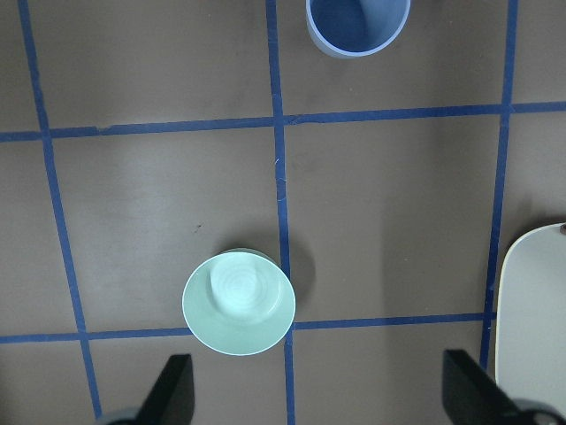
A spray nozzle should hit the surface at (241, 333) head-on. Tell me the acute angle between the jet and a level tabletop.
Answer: 17 deg
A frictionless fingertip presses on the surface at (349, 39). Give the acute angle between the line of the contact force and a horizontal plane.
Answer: 89 deg
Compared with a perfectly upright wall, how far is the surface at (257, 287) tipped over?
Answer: 87 deg
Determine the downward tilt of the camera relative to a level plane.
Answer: 75 deg
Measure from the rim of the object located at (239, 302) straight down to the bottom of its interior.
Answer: 4.2 cm
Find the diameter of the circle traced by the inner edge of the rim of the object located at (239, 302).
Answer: 11.0 cm
